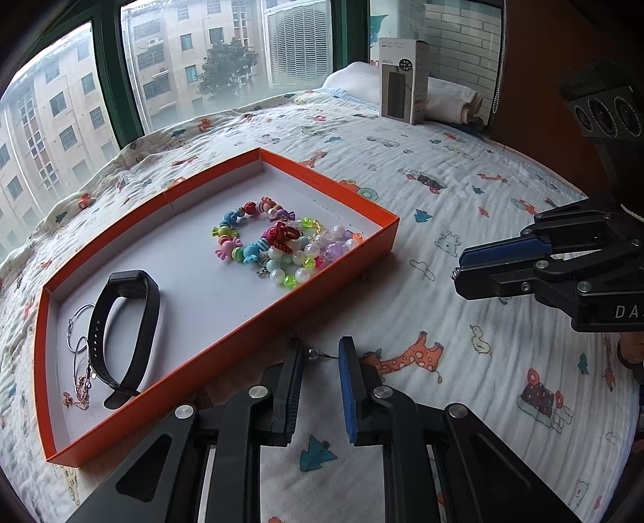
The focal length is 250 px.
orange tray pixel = column 322, row 281
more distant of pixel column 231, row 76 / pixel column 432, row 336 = Pixel column 231, row 76
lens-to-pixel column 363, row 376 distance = 3.6 inches
